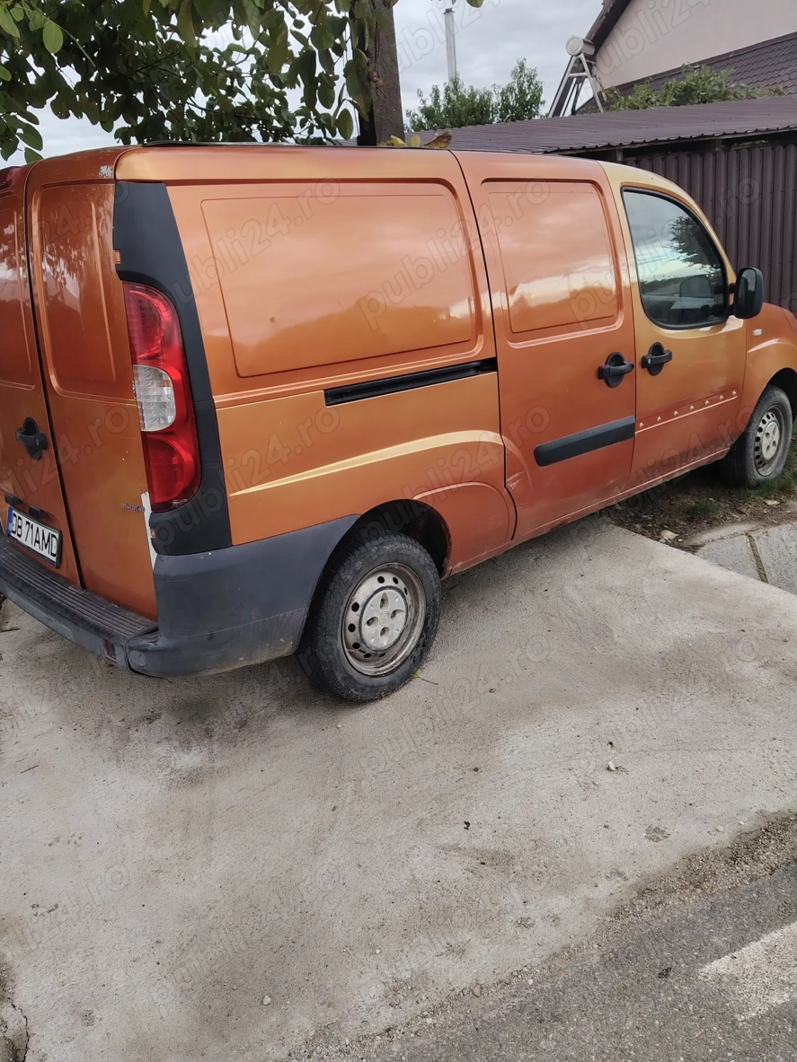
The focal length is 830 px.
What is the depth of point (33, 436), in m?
2.769
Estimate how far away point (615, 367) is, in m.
3.375
